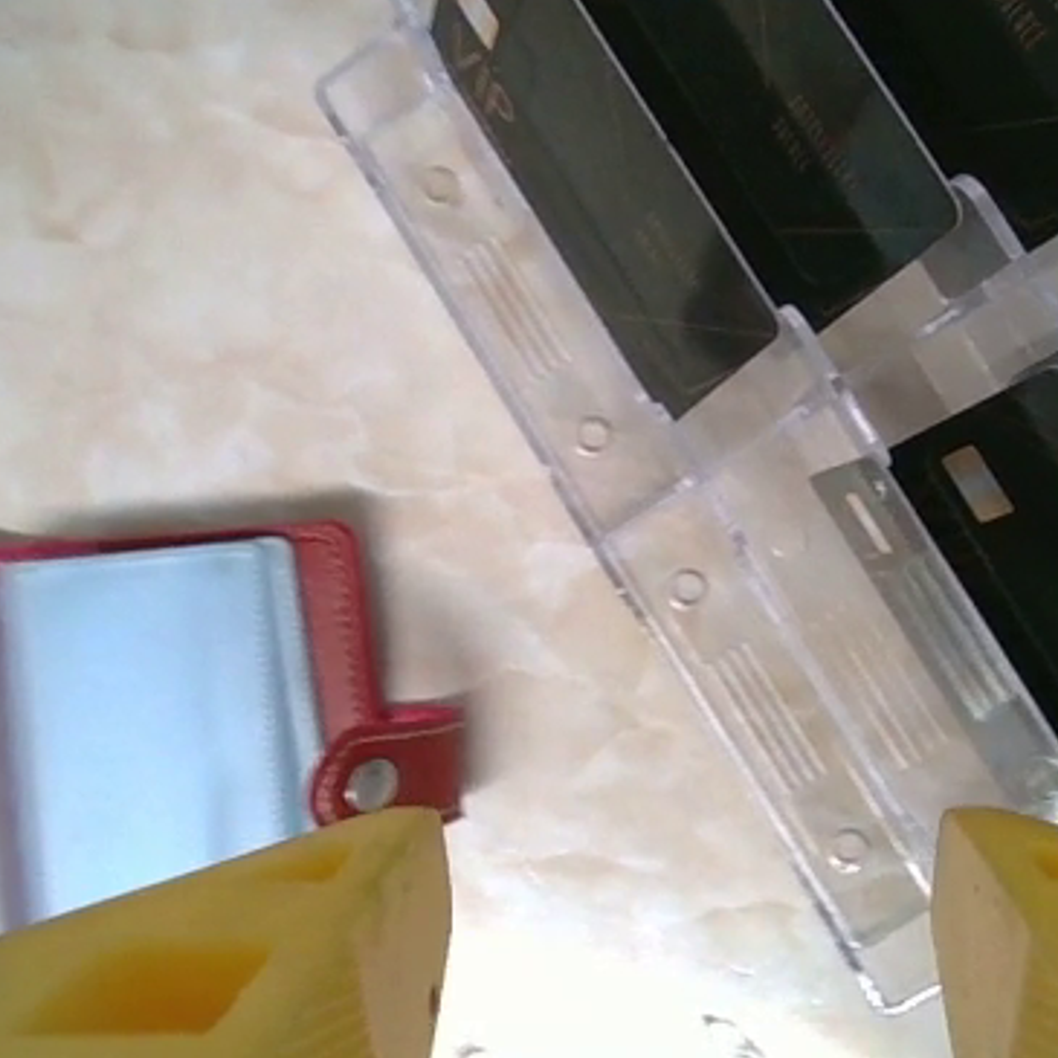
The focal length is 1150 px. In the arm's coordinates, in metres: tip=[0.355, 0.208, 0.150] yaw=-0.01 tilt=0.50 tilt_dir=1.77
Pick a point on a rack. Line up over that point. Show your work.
Rack: pixel (743, 627)
Going straight down, the gripper lands at: (766, 629)
Offset right in the image ≈ -0.005 m
Offset up in the image ≈ 0.000 m
Image right, in the arm's axes = (cos(yaw), sin(yaw)) = (cos(-0.01), sin(-0.01)) = (1.000, -0.010)
Image up, in the arm's axes = (-sin(yaw), cos(yaw)) = (0.010, 1.000)
Move = offset right · image right + offset up · image up = -0.005 · (1.000, -0.010) + 0.000 · (0.010, 1.000) = (-0.005, 0.000) m
Goal = tip + move = (0.355, 0.208) + (-0.005, 0.000) = (0.350, 0.208) m
Length of the move = √((-0.005)² + 0.000²) = 0.005 m
Lined up already (within 0.02 m)? 0.005 < 0.02, so yes
